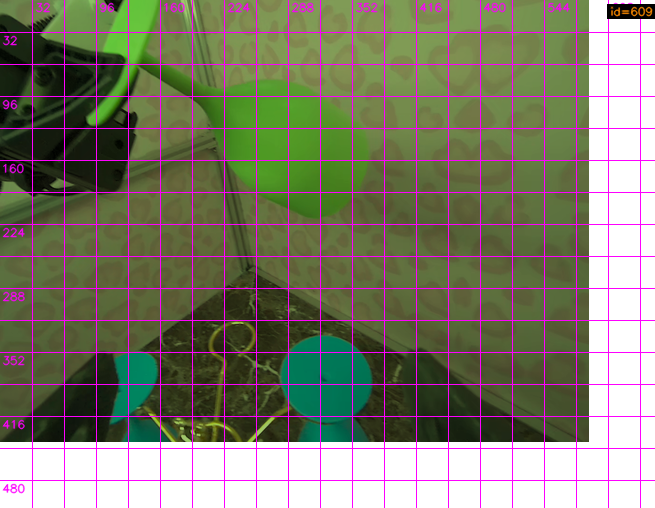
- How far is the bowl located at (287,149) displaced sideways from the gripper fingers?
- 2.1cm to the right
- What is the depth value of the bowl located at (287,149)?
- 19.1cm
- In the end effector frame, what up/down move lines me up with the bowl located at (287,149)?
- 2.1cm up
